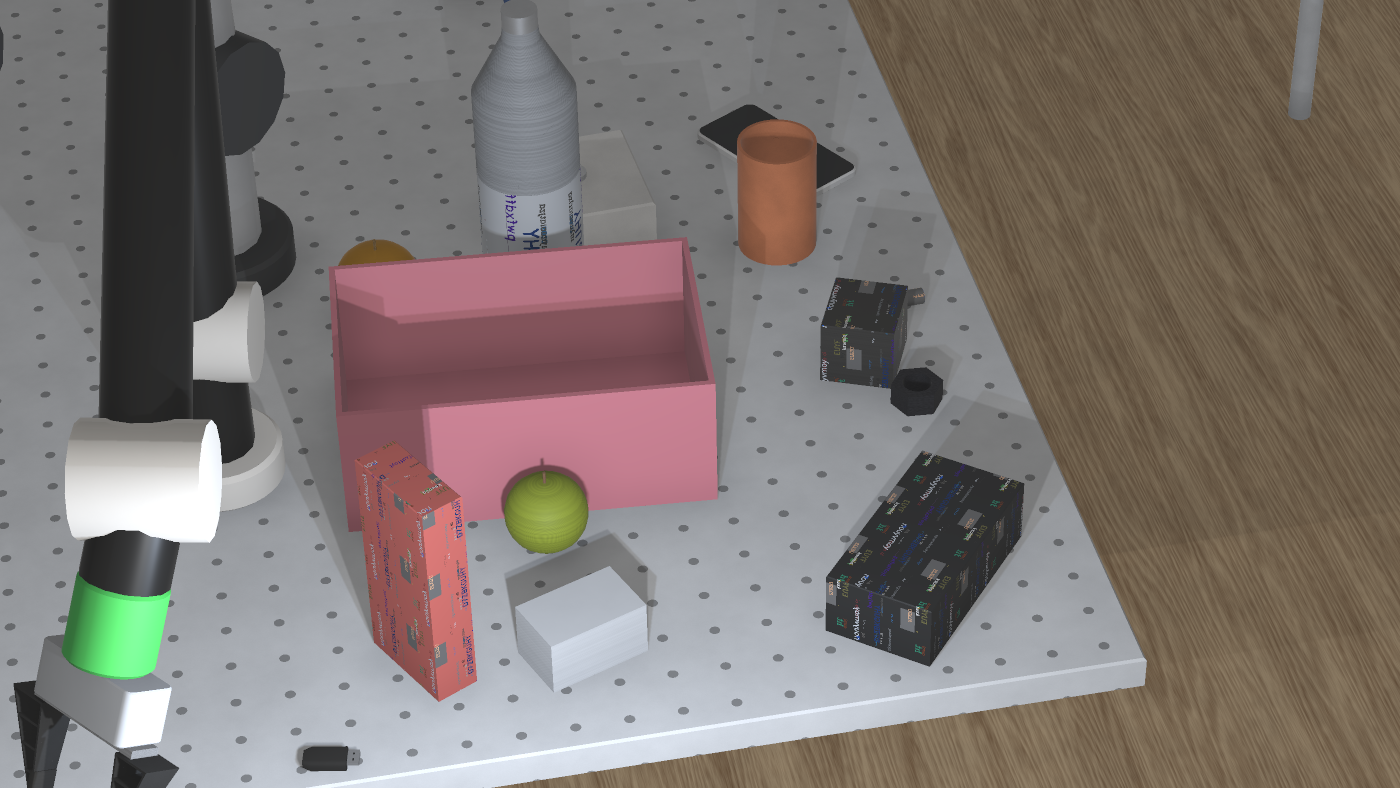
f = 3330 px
> is the camera less than 6 m away from the plug located at (330, 758)
Options: Yes | No
Yes
> Determine whether the box located at (417, 569) is positioned at a distance of less than 2 m from the camera.
Options: No | Yes
No
> Can you tell me whether pixel (983, 289) or the block located at (581, 629) is closer to the camera?
Options: the block located at (581, 629) | pixel (983, 289)
the block located at (581, 629)
> what depth is pixel (916, 525) at
Options: 3.91 m | 1.72 m | 2.59 m | 5.90 m
2.59 m
> Check whether the distance from the camera to pixel (627, 249) is below 4 m.
Options: No | Yes
Yes
> Say which is more distant from the camera: pixel (1081, 479) or pixel (234, 191).
Options: pixel (1081, 479) | pixel (234, 191)
pixel (1081, 479)
> How far off is pixel (767, 146) from whoever took this picture?
Options: 2.96 m | 1.51 m
2.96 m
